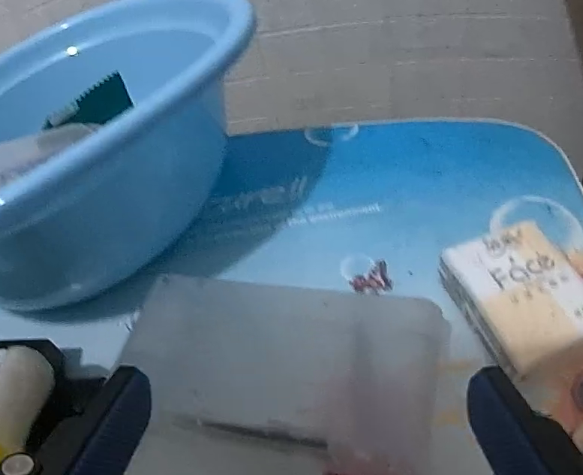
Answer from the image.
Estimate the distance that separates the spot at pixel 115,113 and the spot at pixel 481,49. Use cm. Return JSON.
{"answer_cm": 62.5}
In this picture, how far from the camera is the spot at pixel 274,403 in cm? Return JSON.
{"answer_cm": 13.7}
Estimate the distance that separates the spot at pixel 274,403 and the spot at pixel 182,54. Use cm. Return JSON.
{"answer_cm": 23.6}
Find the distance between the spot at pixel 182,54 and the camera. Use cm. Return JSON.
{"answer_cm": 28.3}
